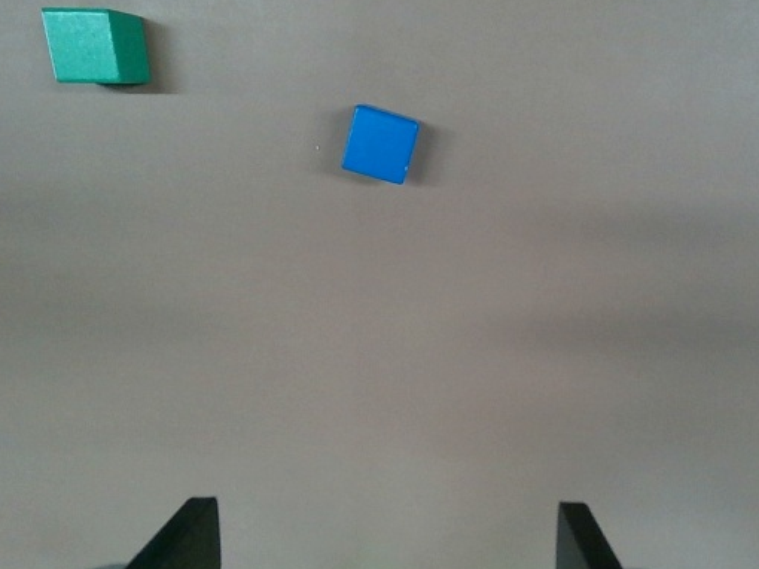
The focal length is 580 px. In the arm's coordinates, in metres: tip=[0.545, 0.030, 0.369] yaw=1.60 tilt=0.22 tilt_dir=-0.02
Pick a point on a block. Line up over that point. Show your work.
Block: pixel (95, 45)
Going straight down, the gripper lands at: (420, 235)
Gap right in the image ≈ -0.231 m
Gap up in the image ≈ 0.154 m
Image right, in the arm's axes = (cos(yaw), sin(yaw)) = (cos(1.60), sin(1.60)) = (-0.029, 1.000)
Image up, in the arm's axes = (-sin(yaw), cos(yaw)) = (-1.000, -0.029)
Move = gap right × image right + gap up × image up = -0.231 × (-0.029, 1.000) + 0.154 × (-1.000, -0.029) = (-0.147, -0.235) m
New position = tip + move = (0.545, 0.030) + (-0.147, -0.235) = (0.398, -0.205) m
Length of the move = √((-0.147)² + (-0.235)²) = 0.277 m
Lined up before moving (within 0.02 m)? 0.277 ≥ 0.02, so no
